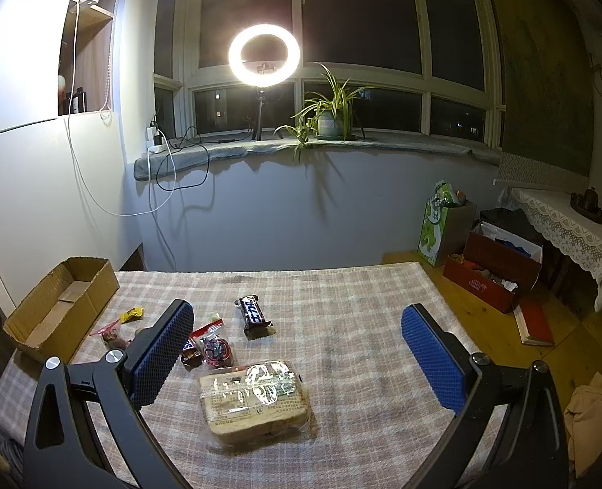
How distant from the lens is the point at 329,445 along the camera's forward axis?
0.195 m

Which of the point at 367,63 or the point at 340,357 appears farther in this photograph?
the point at 367,63

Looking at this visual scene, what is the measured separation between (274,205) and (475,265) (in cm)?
74.7

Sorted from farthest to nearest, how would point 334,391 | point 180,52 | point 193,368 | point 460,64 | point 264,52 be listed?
point 460,64
point 180,52
point 264,52
point 193,368
point 334,391

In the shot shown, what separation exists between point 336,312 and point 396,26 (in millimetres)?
1859

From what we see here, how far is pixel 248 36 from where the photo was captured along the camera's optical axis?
68.8 cm

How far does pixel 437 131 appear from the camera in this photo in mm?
1513

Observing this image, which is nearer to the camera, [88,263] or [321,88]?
[88,263]

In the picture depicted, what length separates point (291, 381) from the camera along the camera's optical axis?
9.48 inches

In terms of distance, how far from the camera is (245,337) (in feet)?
1.111

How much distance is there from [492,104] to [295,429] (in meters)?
2.384

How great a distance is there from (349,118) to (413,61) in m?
1.164

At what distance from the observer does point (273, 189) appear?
0.830 m

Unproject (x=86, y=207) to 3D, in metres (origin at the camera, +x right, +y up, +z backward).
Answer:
(-0.614, 0.095, -0.524)

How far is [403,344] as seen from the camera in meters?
0.312

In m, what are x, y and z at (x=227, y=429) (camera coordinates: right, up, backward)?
(-0.068, -0.179, -0.186)

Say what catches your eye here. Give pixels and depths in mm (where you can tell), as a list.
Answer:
- wrapped cracker pack [253, 399]: 218 mm
- box [61, 301]

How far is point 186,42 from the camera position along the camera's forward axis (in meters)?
1.062
